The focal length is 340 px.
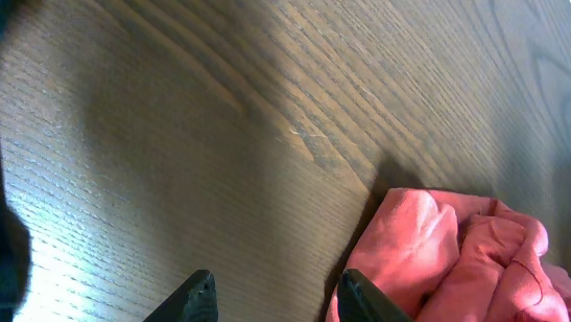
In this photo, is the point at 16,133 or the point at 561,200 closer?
the point at 16,133

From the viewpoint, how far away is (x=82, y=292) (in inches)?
6.57

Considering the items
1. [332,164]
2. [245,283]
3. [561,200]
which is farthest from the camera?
[561,200]

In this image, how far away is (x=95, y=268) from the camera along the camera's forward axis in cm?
16.9

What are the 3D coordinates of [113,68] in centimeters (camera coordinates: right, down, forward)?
(-8.7, -4.7, 17.0)

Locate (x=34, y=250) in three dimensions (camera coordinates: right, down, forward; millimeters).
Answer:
(-119, 42, 156)

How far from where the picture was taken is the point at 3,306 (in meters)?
0.136

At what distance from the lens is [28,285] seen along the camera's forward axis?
155mm

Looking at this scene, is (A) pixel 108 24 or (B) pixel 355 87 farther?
(B) pixel 355 87

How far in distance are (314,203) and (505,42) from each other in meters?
0.283

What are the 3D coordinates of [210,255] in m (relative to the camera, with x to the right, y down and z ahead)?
(-0.045, 0.057, 0.201)

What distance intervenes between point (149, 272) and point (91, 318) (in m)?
0.035

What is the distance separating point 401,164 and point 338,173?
0.220ft

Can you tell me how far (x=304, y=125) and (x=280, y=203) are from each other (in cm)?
5.5

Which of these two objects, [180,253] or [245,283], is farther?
[245,283]

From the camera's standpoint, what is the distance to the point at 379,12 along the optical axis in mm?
263

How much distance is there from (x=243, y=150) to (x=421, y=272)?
0.149 meters

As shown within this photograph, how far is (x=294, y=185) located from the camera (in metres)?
0.230

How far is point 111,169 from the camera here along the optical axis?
0.172 meters

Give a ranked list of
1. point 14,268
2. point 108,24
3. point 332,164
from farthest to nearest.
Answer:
point 332,164, point 108,24, point 14,268

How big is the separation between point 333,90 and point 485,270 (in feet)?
0.529

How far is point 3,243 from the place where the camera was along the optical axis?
0.477 feet

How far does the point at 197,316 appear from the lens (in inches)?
2.98
